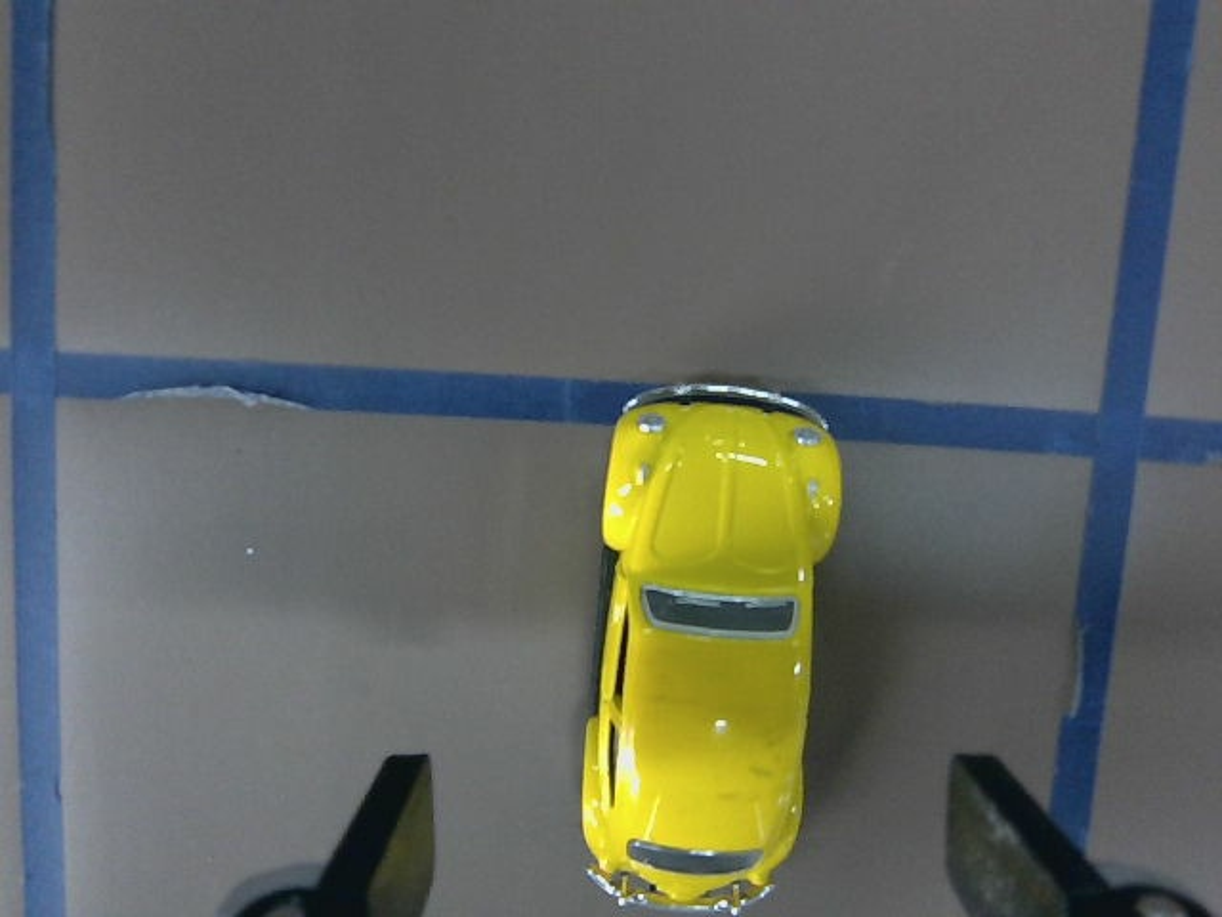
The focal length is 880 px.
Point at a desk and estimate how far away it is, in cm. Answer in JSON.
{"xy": [380, 211], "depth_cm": 19.3}
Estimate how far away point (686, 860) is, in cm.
17.2
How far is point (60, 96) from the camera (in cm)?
19.0
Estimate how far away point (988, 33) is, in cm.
18.8
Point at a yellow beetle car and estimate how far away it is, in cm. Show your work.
Location: (709, 652)
Endpoints: (600, 638), (811, 656)
Size in the image = √((811 - 600)² + (656 - 638)²) = 212 px
Real size ≈ 4.3 cm
Distance = focal length · real size / size in the image = 880 · 4.3 / 212 = 17.8 cm
